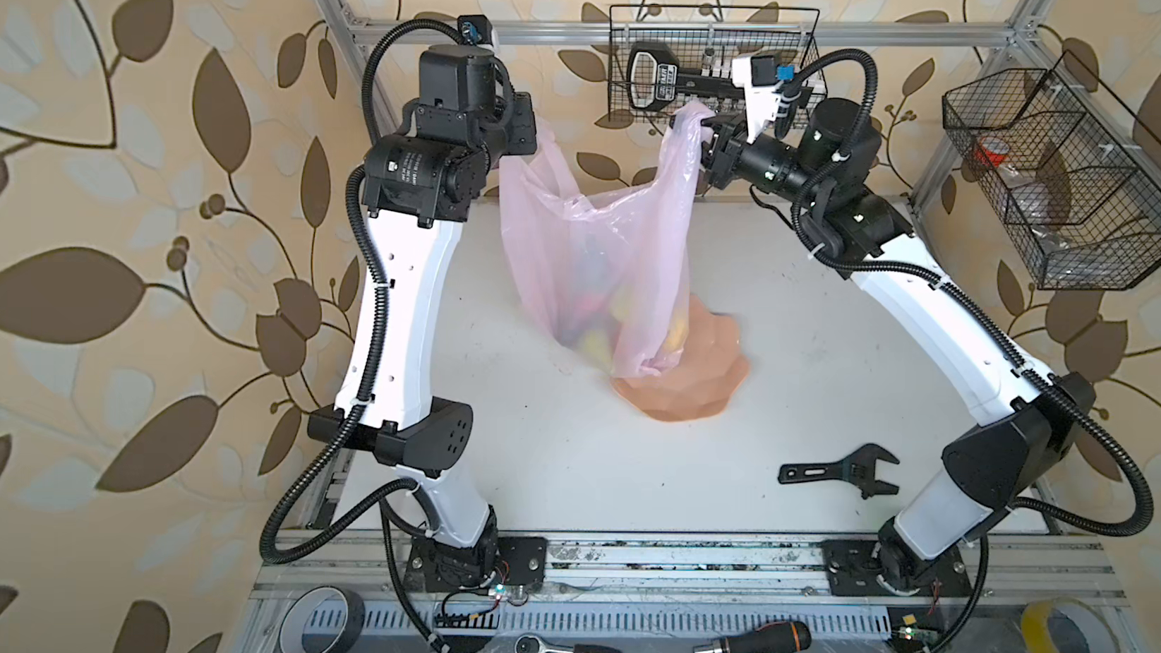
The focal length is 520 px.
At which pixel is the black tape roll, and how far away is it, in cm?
(317, 625), 71.7 cm
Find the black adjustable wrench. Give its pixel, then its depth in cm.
(859, 465), 83.4 cm
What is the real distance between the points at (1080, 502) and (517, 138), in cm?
100.0
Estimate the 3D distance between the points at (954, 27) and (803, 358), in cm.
65.4
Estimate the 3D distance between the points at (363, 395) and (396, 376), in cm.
3.2
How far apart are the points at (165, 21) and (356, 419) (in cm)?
55.5
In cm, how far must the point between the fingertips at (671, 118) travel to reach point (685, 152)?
5.3
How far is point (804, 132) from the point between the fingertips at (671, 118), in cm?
17.2
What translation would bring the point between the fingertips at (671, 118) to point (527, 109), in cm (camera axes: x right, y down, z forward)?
-16.3, 0.5, -5.7
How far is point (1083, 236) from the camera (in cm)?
75.6
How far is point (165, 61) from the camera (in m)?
0.593
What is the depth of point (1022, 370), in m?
0.439
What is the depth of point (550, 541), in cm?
79.3
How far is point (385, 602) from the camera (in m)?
0.733
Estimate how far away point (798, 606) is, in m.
0.727
